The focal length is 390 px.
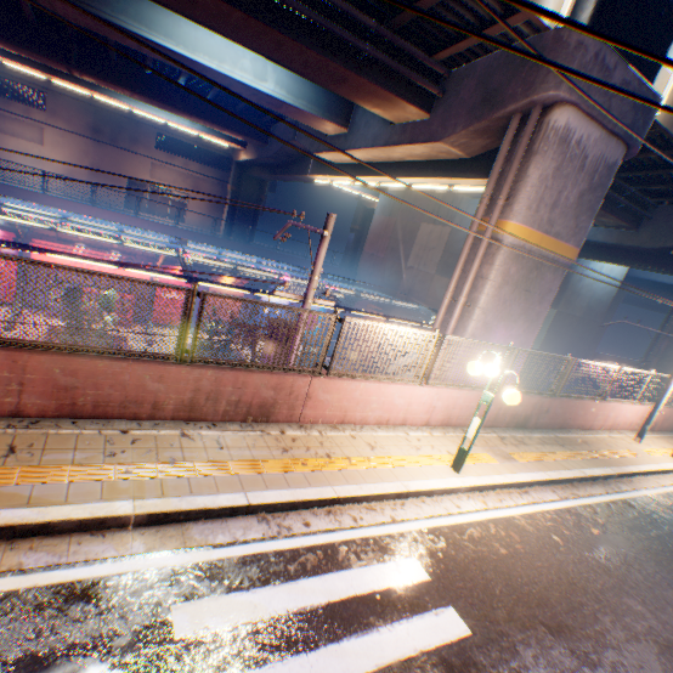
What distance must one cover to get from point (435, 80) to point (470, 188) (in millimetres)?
3486

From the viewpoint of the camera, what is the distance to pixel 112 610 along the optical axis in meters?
3.39

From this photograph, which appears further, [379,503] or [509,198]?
[509,198]

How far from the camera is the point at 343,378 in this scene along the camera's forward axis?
7601mm

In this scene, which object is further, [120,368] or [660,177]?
[660,177]

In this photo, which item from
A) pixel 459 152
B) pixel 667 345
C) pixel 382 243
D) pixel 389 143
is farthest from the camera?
pixel 382 243

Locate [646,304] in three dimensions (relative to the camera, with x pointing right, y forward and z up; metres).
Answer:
(49.28, 64.99, 4.91)

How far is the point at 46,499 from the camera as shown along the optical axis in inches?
159

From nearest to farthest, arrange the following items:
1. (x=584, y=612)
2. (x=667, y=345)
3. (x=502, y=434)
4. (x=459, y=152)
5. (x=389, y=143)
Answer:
1. (x=584, y=612)
2. (x=502, y=434)
3. (x=459, y=152)
4. (x=389, y=143)
5. (x=667, y=345)

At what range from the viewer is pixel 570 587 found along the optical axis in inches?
223

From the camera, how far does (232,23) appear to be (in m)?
10.3

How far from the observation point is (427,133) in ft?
41.9

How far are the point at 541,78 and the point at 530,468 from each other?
29.5ft

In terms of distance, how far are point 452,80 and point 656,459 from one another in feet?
42.2

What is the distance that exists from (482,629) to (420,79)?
13.2 m

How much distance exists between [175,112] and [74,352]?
24.5 meters

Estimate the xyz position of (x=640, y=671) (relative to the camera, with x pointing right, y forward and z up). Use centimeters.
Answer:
(359, 463, -398)

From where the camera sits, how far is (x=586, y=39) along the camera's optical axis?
924 centimetres

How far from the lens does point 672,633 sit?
5.41 metres

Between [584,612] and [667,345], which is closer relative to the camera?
[584,612]

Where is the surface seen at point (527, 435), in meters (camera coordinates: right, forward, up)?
(5.14, 10.69, -2.71)

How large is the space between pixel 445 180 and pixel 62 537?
47.1ft

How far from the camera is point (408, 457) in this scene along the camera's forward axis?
7.48 meters
